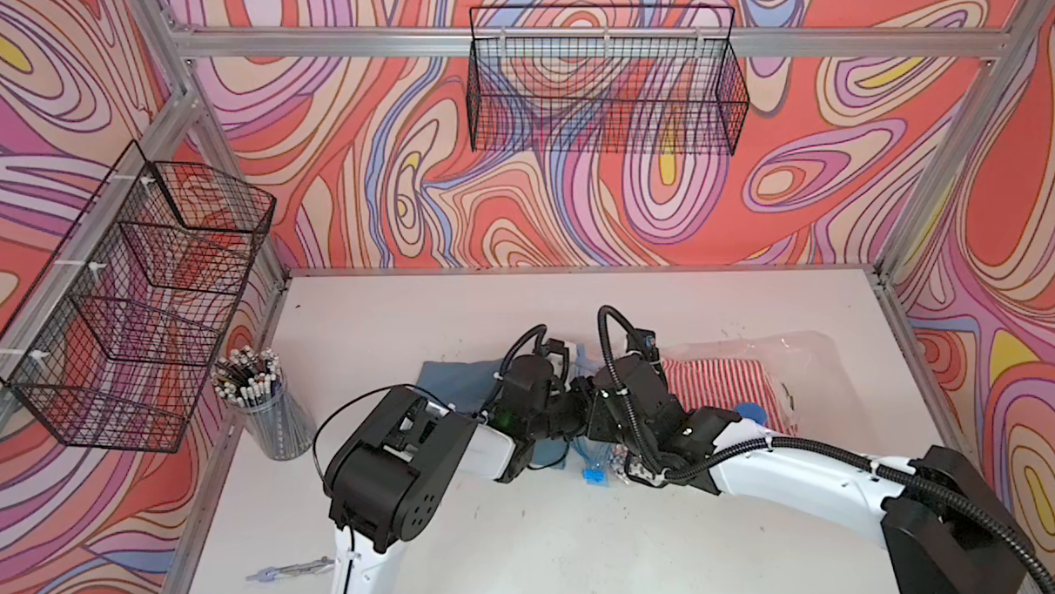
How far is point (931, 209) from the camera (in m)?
1.129
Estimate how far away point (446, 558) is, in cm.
88.5
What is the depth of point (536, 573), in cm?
87.3
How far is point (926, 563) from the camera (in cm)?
45.4
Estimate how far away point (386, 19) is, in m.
0.908
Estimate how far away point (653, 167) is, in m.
1.106
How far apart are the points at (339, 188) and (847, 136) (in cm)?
86.6
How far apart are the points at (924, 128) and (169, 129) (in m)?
1.154
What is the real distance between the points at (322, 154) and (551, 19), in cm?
44.1
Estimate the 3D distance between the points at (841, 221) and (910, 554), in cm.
86.3
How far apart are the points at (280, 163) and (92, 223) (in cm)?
36.9
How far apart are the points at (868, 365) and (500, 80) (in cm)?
77.3
